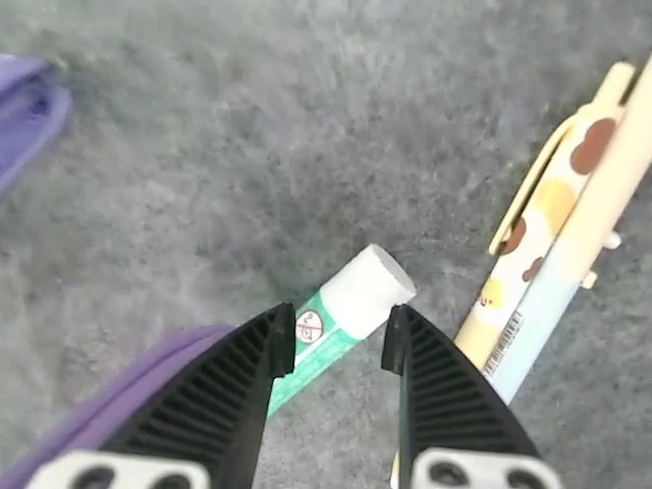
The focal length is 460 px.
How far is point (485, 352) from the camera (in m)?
0.137
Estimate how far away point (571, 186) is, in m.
0.122
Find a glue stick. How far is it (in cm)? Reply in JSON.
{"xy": [358, 295], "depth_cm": 13.0}
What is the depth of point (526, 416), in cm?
14.5
